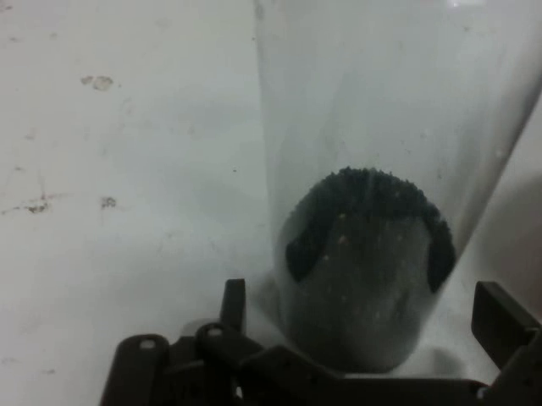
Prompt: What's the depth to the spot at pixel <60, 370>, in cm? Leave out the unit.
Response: 20.9

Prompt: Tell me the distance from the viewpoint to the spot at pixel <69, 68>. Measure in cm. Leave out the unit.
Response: 32.5

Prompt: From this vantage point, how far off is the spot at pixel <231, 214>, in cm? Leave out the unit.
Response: 25.3

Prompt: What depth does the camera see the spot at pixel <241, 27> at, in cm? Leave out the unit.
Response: 34.6

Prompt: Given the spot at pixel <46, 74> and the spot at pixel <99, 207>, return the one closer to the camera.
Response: spot at pixel <99, 207>

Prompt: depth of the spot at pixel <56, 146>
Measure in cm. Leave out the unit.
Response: 28.4

